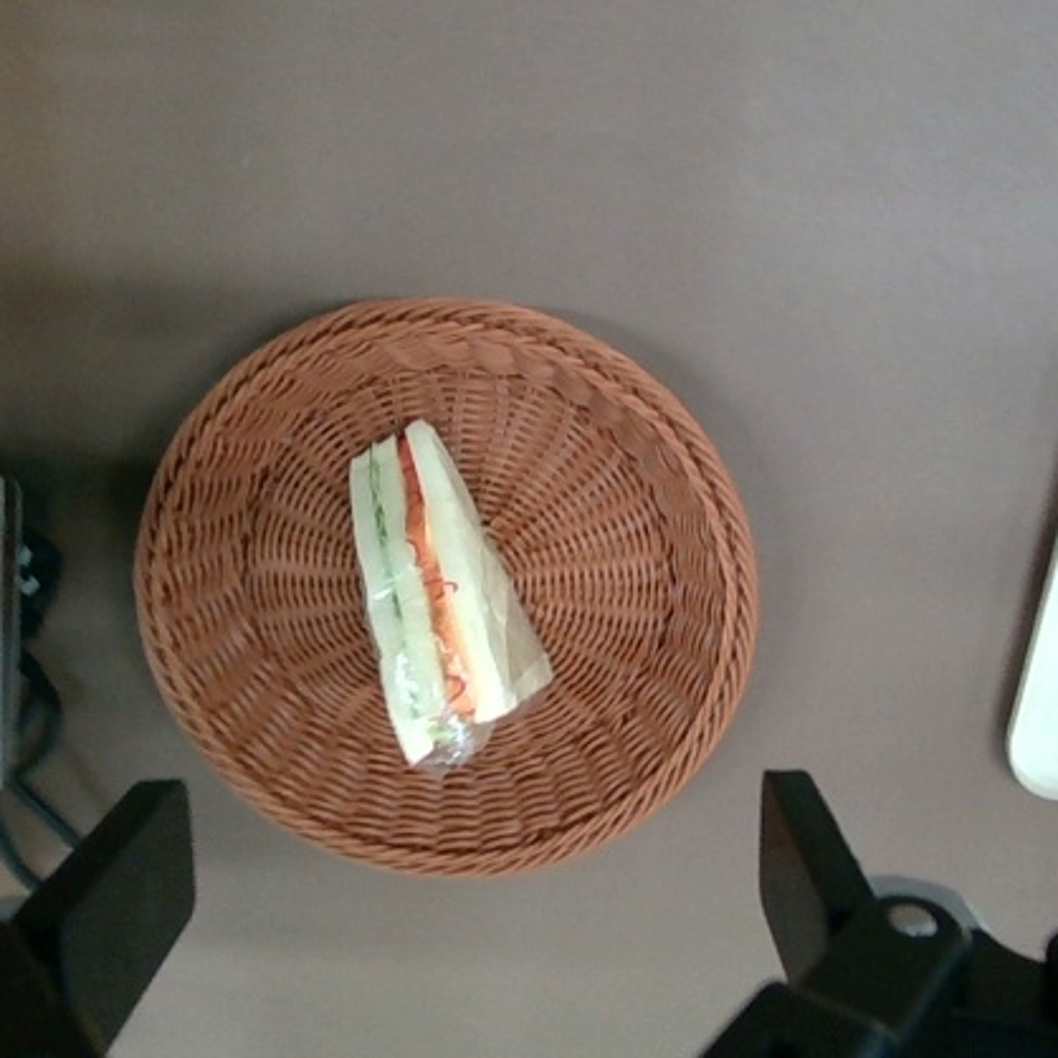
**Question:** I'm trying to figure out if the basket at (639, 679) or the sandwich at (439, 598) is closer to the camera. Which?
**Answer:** the sandwich

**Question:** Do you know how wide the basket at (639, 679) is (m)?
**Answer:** 0.289 meters

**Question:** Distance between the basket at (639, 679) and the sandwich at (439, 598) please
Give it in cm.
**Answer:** 14.8 centimeters

